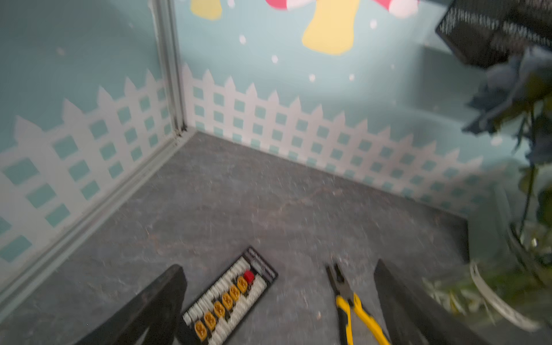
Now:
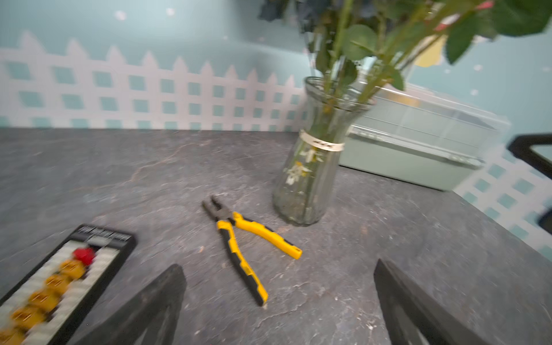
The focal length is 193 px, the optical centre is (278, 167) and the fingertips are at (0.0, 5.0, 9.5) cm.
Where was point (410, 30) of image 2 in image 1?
out of view
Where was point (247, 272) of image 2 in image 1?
out of view
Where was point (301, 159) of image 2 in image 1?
[459, 295]
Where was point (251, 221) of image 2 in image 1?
[369, 315]
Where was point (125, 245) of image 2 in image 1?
[271, 281]
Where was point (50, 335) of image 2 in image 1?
[226, 333]
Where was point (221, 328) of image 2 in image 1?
out of view
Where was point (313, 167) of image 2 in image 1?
[474, 317]
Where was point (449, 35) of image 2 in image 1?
out of view
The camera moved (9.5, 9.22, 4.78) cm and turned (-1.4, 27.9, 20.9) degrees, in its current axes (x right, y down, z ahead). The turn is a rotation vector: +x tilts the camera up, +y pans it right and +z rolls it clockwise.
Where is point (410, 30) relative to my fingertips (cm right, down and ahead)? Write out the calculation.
Same point in image 1: out of view, so can't triangulate
Estimated depth ≈ 17.3 cm
Right of the camera ≈ 11.9 cm
Down from the camera ≈ -11.6 cm
From the fingertips = (right, down, depth) - fingertips = (11.9, -11.6, 17.3) - (0.0, 5.0, 9.5) = (11.9, -16.6, 7.8) cm
Between the fingers? no
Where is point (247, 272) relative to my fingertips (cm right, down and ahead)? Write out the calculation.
Same point in image 1: out of view, so can't triangulate
Estimated depth ≈ 24.5 cm
Right of the camera ≈ -3.9 cm
Down from the camera ≈ 12.5 cm
From the fingertips = (right, down, depth) - fingertips = (-3.9, 12.5, 24.5) - (0.0, 5.0, 9.5) = (-3.9, 7.5, 15.0) cm
Between the fingers? no
